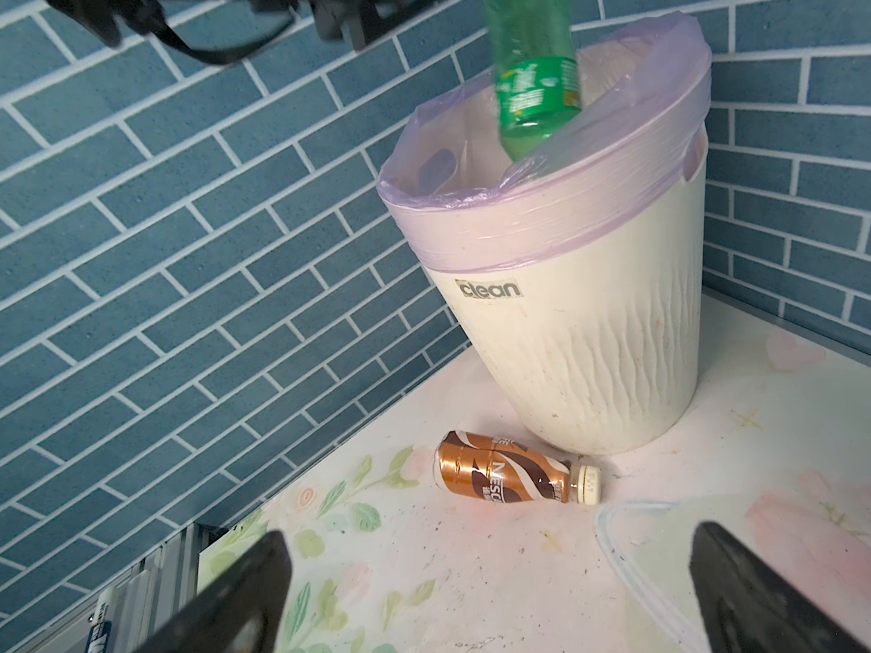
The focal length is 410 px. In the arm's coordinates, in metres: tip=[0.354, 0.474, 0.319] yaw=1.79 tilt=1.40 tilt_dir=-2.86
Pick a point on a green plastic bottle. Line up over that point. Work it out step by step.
Green plastic bottle: pixel (532, 62)
Going straight down, the gripper lands: below the picture
Error right in the picture: about 0.052 m
Error up in the picture: about 0.278 m
Picture right, in the arm's axes = (cos(yaw), sin(yaw)) = (cos(1.79), sin(1.79)) = (-0.217, 0.976)
Picture up, in the arm's axes = (-sin(yaw), cos(yaw)) = (-0.976, -0.217)
Move = error right * picture right + error up * picture up = 0.052 * (-0.217, 0.976) + 0.278 * (-0.976, -0.217) = (-0.283, -0.010) m
Goal = tip + move = (0.354, 0.474) + (-0.283, -0.010) = (0.071, 0.464) m
Distance to move = sqrt((-0.283)^2 + (-0.010)^2) = 0.283 m
Lined up to begin with (within 0.02 m)? 0.283 >= 0.02, so no
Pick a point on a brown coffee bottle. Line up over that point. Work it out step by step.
Brown coffee bottle: pixel (511, 477)
Going straight down, the gripper lands: below the picture
Error right in the picture: about -0.059 m
Error up in the picture: about 0.180 m
Picture right, in the arm's axes = (cos(yaw), sin(yaw)) = (cos(1.79), sin(1.79)) = (-0.217, 0.976)
Picture up, in the arm's axes = (-sin(yaw), cos(yaw)) = (-0.976, -0.217)
Move = error right * picture right + error up * picture up = -0.059 * (-0.217, 0.976) + 0.180 * (-0.976, -0.217) = (-0.163, -0.097) m
Goal = tip + move = (0.354, 0.474) + (-0.163, -0.097) = (0.191, 0.377) m
Distance to move = sqrt((-0.163)^2 + (-0.097)^2) = 0.190 m
Lined up to begin with (within 0.02 m)? 0.190 >= 0.02, so no
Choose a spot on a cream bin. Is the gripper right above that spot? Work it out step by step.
Cream bin: pixel (573, 344)
Going straight down, the gripper lands: below the picture
Error right in the picture: about 0.030 m
Error up in the picture: about 0.193 m
Picture right, in the arm's axes = (cos(yaw), sin(yaw)) = (cos(1.79), sin(1.79)) = (-0.217, 0.976)
Picture up, in the arm's axes = (-sin(yaw), cos(yaw)) = (-0.976, -0.217)
Move = error right * picture right + error up * picture up = 0.030 * (-0.217, 0.976) + 0.193 * (-0.976, -0.217) = (-0.195, -0.013) m
Goal = tip + move = (0.354, 0.474) + (-0.195, -0.013) = (0.159, 0.461) m
Distance to move = sqrt((-0.195)^2 + (-0.013)^2) = 0.195 m
Lined up (within 0.02 m)? 0.195 >= 0.02, so no
